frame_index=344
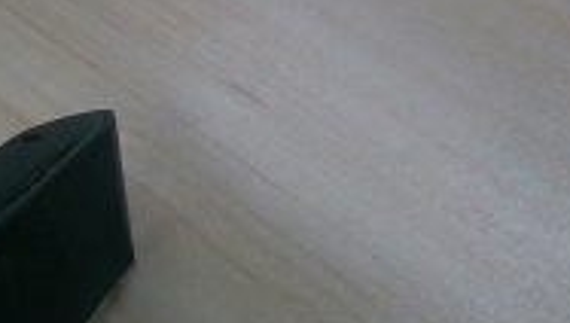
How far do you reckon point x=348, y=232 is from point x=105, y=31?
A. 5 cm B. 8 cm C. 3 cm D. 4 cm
A
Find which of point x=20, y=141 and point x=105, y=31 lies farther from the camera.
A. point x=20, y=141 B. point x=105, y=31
B
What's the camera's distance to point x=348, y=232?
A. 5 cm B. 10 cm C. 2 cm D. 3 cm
B
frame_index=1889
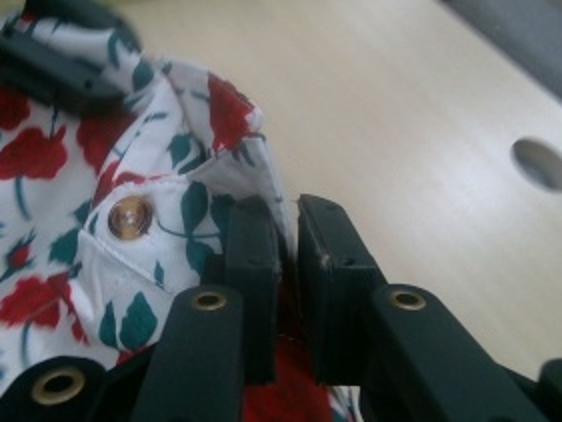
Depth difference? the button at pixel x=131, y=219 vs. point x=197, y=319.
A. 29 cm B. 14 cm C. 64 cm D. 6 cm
D
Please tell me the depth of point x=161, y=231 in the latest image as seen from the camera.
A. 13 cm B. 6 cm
A
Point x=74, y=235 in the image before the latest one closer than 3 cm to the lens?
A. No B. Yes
A
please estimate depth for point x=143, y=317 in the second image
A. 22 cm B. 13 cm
B
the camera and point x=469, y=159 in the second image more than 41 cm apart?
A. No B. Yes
A
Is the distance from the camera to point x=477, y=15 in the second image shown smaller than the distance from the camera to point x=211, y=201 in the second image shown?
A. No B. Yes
A
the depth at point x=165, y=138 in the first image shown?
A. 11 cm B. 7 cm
A
